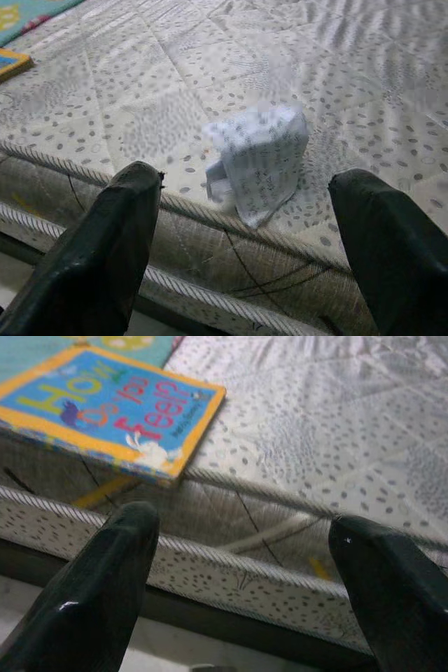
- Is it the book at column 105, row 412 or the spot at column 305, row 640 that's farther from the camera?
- the spot at column 305, row 640
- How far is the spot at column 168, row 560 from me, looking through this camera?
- 310 millimetres
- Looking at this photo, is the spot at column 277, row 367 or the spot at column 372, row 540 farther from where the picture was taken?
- the spot at column 277, row 367
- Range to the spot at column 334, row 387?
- 384 millimetres
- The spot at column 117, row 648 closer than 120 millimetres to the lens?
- yes
